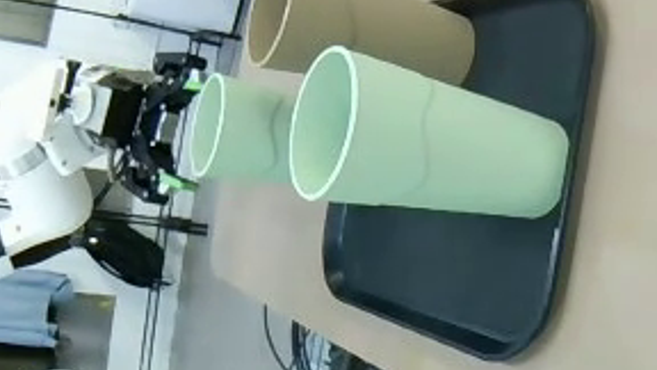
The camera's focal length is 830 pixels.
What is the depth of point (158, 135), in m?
0.796
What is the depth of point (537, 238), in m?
0.535
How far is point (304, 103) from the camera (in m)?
0.482
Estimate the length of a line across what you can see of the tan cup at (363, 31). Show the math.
Actual size ~ 17.1 cm
Edges: (254, 4), (473, 59)
Apparent size = sqrt((473 - 254)**2 + (59 - 4)**2) = 226 px
